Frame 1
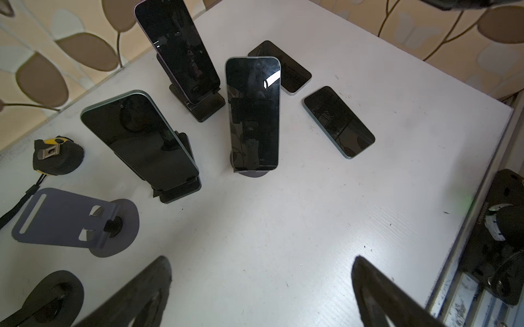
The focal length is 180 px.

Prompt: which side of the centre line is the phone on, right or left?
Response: right

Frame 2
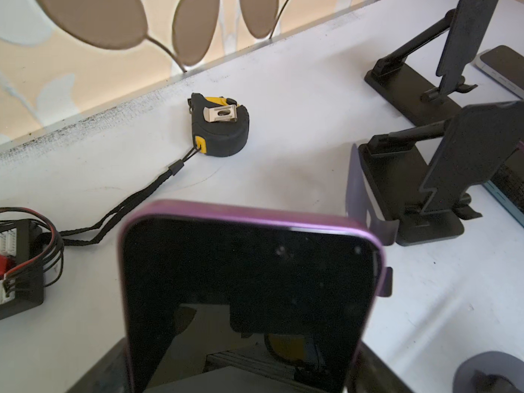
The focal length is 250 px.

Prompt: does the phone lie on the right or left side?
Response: right

